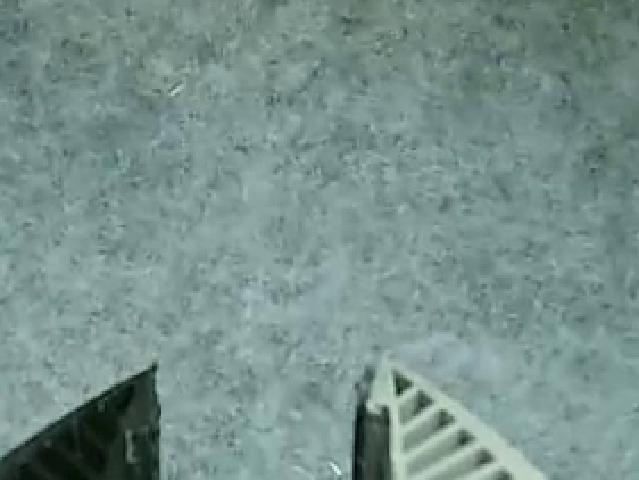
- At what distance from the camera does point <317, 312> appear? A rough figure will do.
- approximately 181 mm
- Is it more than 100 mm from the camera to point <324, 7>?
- yes
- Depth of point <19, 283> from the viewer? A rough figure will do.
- approximately 175 mm
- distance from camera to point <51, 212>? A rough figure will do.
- approximately 177 mm
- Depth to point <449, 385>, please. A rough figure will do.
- approximately 183 mm
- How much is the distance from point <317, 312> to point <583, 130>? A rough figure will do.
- approximately 58 mm
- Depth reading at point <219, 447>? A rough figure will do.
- approximately 177 mm
